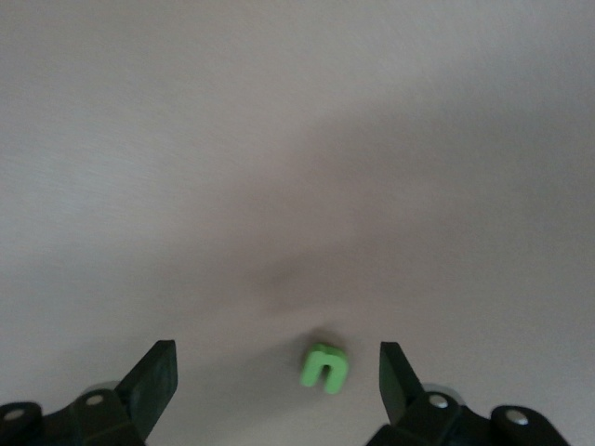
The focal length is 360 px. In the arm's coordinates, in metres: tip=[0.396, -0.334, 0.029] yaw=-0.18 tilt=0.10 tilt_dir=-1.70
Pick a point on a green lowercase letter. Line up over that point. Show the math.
Green lowercase letter: at (325, 356)
Going straight down, the gripper lands at: (281, 324)
Offset right in the image ~ 0.024 m
Offset up in the image ~ -0.016 m
Image right, in the arm's axes = (cos(yaw), sin(yaw)) = (cos(-0.18), sin(-0.18)) = (0.984, -0.179)
Image up, in the arm's axes = (-sin(yaw), cos(yaw)) = (0.179, 0.984)
Move = offset right * image right + offset up * image up = 0.024 * (0.984, -0.179) + (-0.016) * (0.179, 0.984) = (0.021, -0.020) m
Goal = tip + move = (0.396, -0.334) + (0.021, -0.020) = (0.417, -0.354) m
Length of the move = sqrt(0.021**2 + (-0.020)**2) = 0.029 m
Lined up to begin with (within 0.02 m)? 0.029 >= 0.02, so no
